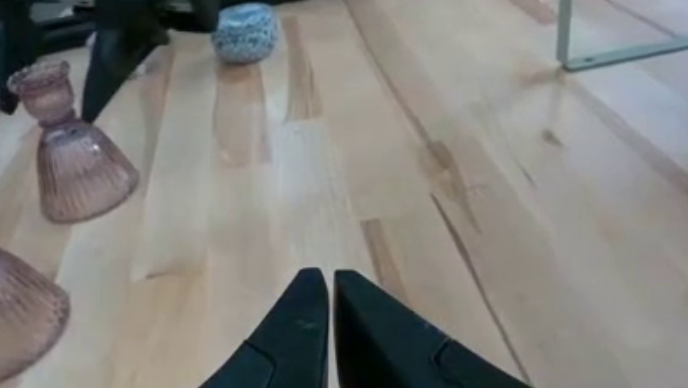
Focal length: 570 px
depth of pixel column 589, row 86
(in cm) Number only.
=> 41
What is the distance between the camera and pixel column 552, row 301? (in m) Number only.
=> 0.26
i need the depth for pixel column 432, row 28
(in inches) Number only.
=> 21
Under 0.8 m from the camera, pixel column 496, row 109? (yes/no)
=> Yes
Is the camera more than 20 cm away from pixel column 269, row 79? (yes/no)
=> Yes
